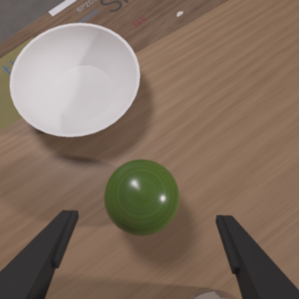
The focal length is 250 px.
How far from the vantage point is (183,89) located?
0.952 feet

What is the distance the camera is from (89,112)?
276 millimetres

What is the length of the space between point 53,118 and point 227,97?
0.195 metres

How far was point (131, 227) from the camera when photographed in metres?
0.196

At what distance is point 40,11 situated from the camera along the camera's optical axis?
1371 millimetres

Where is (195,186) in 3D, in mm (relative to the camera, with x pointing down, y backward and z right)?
(38, -258, 47)

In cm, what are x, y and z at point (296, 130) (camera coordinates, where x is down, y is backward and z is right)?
(-2.1, -27.7, 16.3)

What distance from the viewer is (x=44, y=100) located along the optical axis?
0.899ft

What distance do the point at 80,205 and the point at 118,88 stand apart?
0.133 metres

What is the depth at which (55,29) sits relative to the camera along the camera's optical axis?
0.268 metres

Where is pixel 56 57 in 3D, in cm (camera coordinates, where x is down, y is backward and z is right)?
(-10.5, -28.4, -10.6)

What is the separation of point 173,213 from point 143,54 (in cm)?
19.6

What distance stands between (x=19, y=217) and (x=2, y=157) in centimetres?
6.8

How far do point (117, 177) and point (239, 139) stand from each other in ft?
0.480

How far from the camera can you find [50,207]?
251 mm

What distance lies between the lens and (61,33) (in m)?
0.274

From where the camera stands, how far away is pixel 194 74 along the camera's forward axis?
296mm
